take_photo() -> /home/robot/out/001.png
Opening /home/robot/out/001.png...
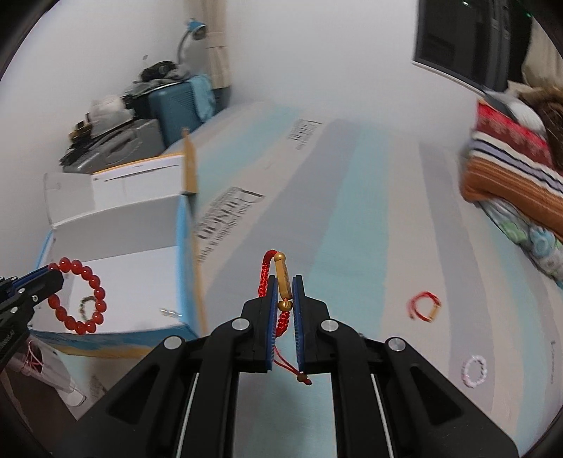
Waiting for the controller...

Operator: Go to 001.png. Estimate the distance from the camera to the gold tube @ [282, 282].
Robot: 4.7 inches
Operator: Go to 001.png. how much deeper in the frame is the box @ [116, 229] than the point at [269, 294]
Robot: 8.8 inches
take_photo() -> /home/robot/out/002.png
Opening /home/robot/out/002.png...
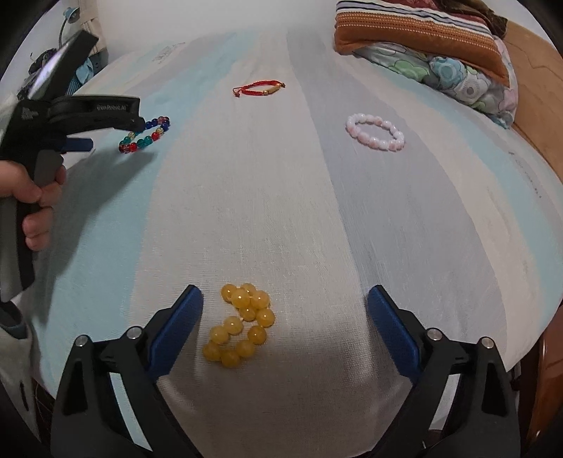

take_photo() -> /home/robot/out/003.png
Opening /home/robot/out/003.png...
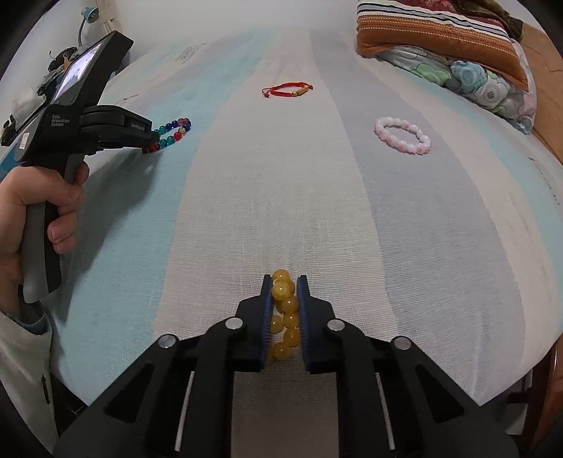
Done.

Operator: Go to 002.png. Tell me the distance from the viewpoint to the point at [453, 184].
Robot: 7.4 inches
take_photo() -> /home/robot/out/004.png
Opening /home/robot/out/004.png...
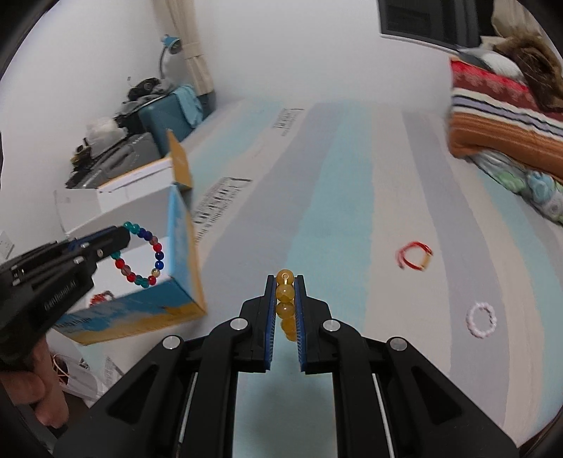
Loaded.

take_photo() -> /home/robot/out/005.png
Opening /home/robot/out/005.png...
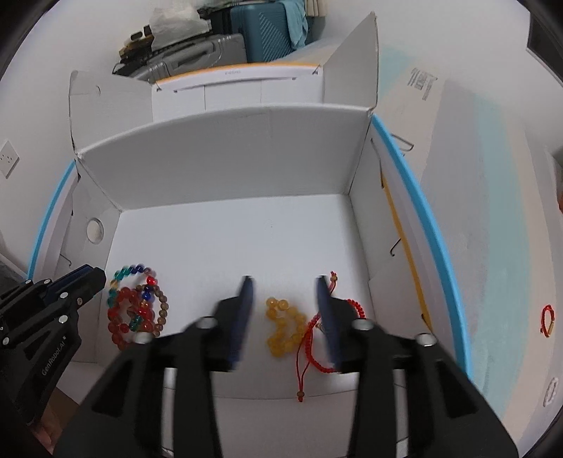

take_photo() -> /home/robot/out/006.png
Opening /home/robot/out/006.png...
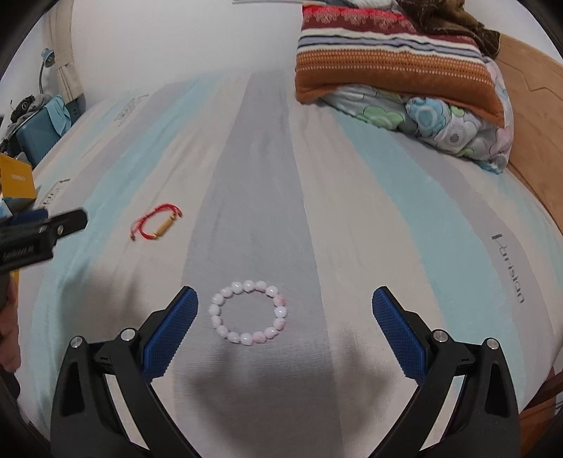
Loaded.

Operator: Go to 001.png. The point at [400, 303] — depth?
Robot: 13.4 inches
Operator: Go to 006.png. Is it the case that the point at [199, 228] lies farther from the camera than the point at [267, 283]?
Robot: Yes
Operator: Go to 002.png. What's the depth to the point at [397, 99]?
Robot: 12.7 inches
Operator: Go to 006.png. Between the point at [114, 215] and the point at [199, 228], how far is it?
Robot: 6.8 inches
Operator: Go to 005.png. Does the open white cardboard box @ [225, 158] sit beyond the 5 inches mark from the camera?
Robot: Yes
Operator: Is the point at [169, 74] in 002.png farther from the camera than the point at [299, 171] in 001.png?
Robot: No
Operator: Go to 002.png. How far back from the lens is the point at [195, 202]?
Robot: 5.9 inches
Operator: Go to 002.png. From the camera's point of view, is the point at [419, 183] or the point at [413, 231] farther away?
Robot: The point at [419, 183]
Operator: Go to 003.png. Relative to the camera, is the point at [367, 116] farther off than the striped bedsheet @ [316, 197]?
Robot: Yes
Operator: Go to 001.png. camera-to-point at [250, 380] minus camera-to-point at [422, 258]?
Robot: -7.0 inches
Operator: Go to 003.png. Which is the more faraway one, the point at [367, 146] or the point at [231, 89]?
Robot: The point at [231, 89]
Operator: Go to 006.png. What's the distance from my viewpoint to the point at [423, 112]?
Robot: 16.9 inches
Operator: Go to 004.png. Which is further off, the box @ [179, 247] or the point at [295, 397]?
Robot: The box @ [179, 247]
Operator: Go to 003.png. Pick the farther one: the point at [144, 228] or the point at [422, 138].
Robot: The point at [422, 138]
